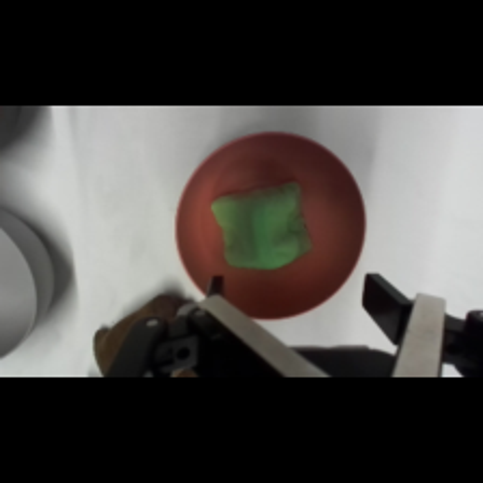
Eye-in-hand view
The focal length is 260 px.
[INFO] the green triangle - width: 8.1 centimetres
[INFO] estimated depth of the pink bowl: 24.2 centimetres
